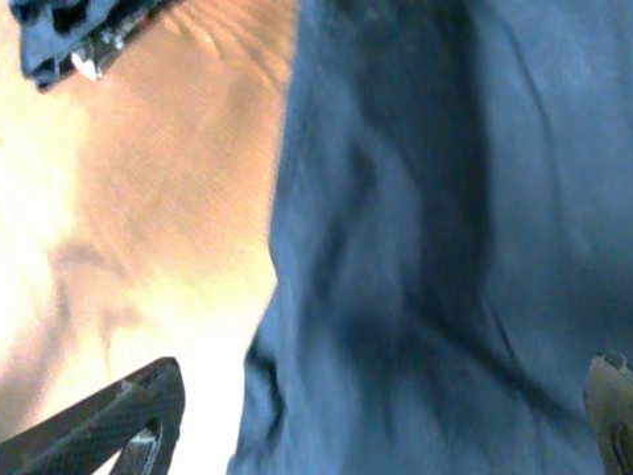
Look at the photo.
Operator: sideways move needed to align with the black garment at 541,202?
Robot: right 8.5 cm
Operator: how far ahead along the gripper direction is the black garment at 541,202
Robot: 14.4 cm
